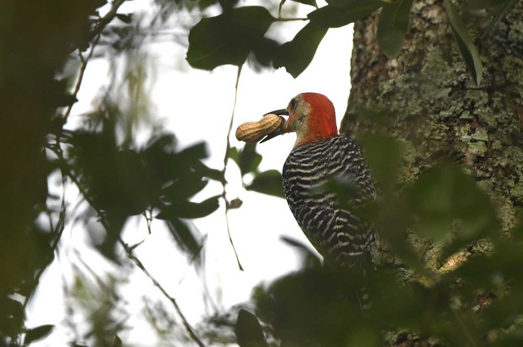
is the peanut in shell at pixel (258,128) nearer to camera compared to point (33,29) No.
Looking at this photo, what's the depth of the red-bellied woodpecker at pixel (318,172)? 585 mm.
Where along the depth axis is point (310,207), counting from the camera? 561 mm.
